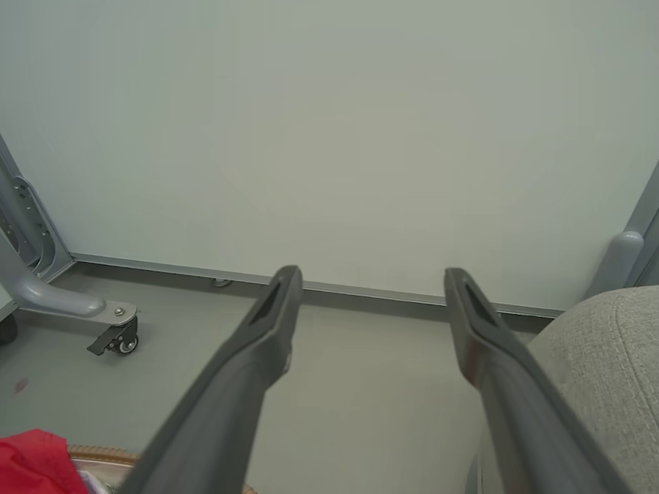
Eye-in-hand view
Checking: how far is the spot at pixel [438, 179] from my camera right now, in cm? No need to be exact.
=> The camera is 47 centimeters from the spot at pixel [438, 179].
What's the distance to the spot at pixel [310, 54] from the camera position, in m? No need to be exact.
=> It's about 0.42 meters away.
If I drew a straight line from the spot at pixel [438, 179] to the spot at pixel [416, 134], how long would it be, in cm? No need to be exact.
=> Close to 7 centimeters.
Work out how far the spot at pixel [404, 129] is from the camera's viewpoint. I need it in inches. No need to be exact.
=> Estimated at 17 inches.
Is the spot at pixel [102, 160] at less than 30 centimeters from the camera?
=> no
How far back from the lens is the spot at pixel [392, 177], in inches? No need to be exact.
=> The spot at pixel [392, 177] sits about 19 inches away.
